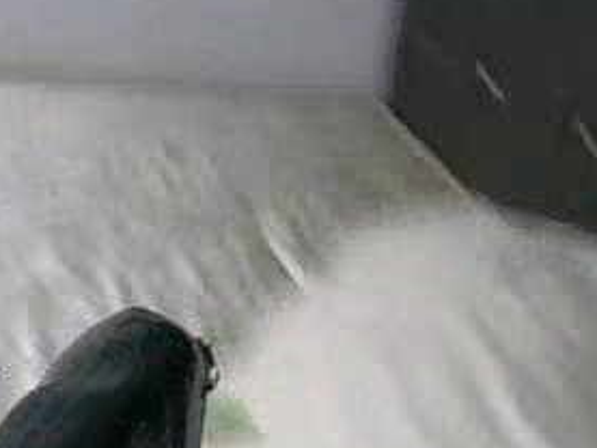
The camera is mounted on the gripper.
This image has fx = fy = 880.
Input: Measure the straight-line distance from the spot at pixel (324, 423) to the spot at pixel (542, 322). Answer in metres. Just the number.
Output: 0.199
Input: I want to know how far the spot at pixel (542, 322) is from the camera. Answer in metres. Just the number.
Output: 0.612
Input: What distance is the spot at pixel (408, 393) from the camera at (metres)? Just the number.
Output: 0.517
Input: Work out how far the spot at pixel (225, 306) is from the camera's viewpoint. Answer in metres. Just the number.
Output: 0.922
